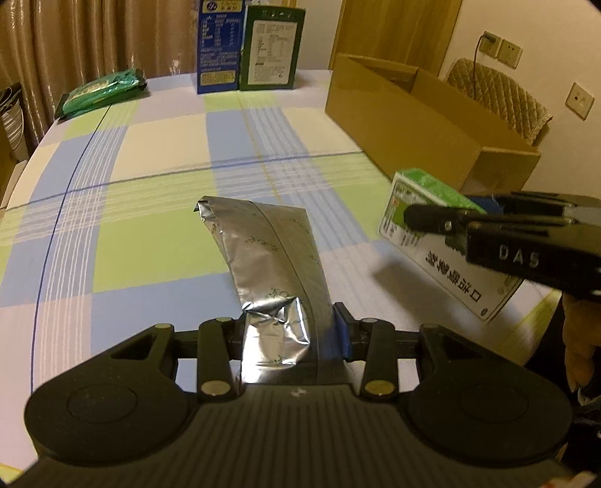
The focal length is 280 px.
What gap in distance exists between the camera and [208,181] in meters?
0.330

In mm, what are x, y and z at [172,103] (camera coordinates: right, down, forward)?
(-249, -269, 467)

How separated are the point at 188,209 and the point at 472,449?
311 millimetres

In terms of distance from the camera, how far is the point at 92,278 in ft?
0.703

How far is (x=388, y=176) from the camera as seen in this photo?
38.7 centimetres

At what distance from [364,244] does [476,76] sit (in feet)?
2.819

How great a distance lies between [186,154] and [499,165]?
1.351 feet

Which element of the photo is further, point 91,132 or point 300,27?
point 300,27

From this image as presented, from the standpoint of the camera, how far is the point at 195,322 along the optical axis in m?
0.209

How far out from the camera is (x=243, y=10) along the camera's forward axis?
0.397 meters

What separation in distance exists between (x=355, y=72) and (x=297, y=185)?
22.5 centimetres

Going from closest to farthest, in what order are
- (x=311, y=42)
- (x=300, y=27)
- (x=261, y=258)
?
(x=261, y=258) < (x=300, y=27) < (x=311, y=42)

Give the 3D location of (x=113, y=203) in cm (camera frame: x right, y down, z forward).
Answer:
(-22.2, -4.4, 28.2)

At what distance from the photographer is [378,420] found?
0.161 ft

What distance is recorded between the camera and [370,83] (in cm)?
36.0

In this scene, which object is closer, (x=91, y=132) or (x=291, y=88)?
(x=91, y=132)

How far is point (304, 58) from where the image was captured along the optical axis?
85.3 centimetres

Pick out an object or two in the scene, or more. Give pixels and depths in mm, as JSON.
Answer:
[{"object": "green packet", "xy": [103, 94], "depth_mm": 418}, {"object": "checked desk", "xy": [150, 169], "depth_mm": 331}]
